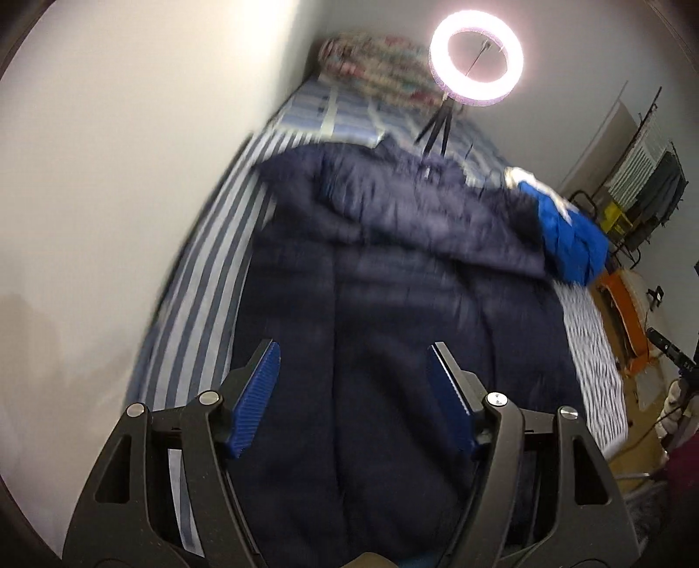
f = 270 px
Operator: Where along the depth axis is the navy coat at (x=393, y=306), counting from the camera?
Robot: 12.0 inches.
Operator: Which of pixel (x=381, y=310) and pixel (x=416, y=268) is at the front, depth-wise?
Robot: Pixel (x=381, y=310).
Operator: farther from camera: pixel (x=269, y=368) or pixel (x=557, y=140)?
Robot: Pixel (x=557, y=140).
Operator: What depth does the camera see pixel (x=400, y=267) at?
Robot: 13.6 inches.
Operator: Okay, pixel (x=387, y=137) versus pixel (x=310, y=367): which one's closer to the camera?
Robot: Pixel (x=310, y=367).
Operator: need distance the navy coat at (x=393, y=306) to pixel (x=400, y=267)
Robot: 2.5 inches.
